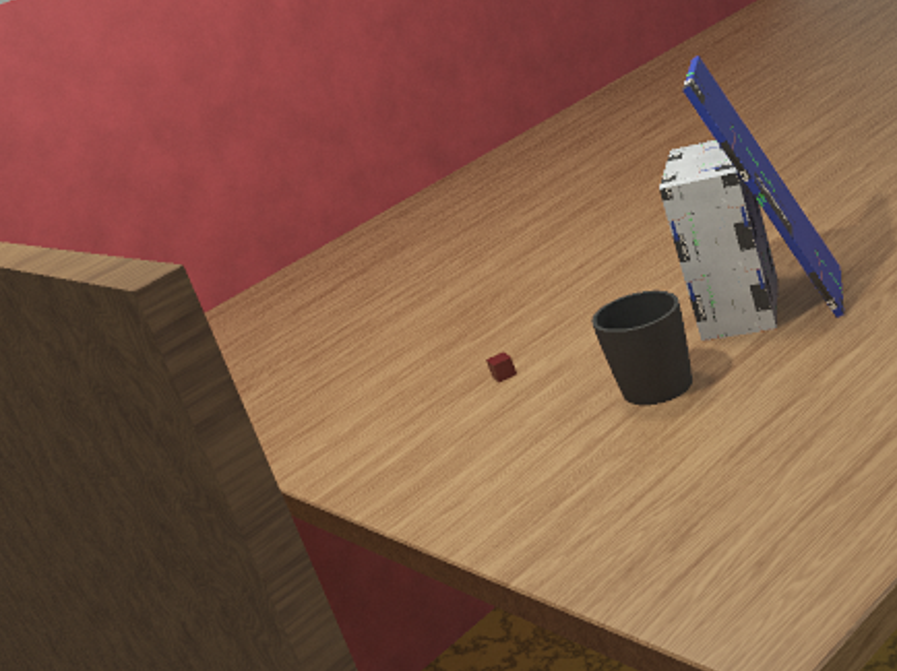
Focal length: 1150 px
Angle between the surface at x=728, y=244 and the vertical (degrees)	0
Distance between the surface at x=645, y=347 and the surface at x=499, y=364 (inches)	8
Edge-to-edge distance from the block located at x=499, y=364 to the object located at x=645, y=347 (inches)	5
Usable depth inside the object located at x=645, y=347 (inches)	3
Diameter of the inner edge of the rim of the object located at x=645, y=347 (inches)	3
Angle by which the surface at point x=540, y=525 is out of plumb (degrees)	90
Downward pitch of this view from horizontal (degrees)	22
